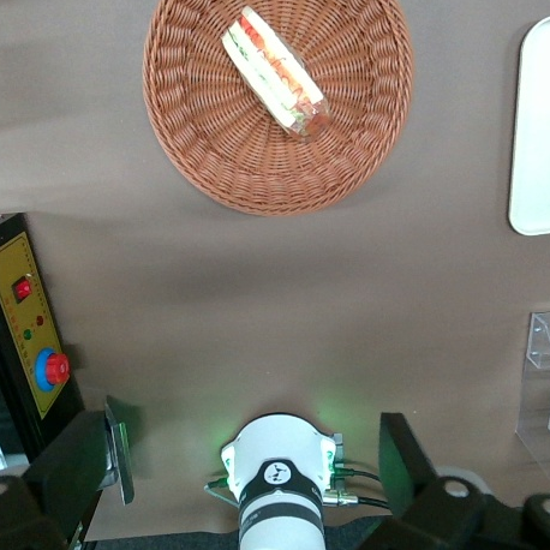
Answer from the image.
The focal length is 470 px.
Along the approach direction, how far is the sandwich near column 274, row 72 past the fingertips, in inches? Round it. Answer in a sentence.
For the fingertips to be even with the sandwich near column 274, row 72, the arm must advance 13 in.
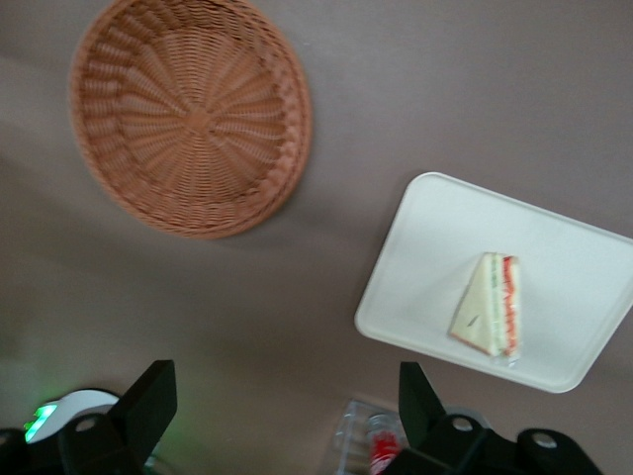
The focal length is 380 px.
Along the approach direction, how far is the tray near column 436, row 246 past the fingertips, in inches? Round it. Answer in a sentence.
For the fingertips to be even with the tray near column 436, row 246, the arm must advance 15 in.
